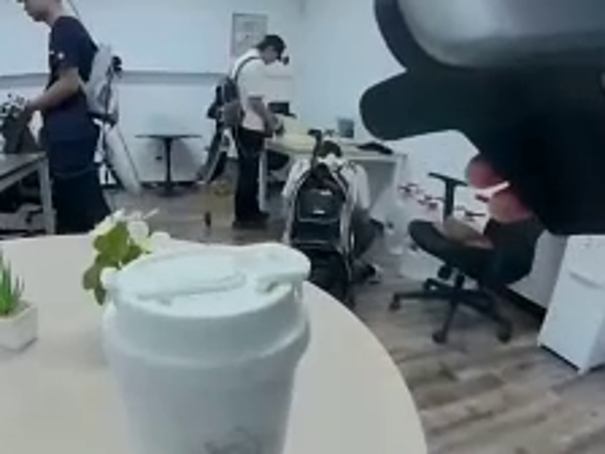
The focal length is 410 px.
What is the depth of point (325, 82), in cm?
423.3
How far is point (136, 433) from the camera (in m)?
0.168
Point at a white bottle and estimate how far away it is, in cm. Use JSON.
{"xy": [203, 325], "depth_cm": 13.4}
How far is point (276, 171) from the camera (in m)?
3.490
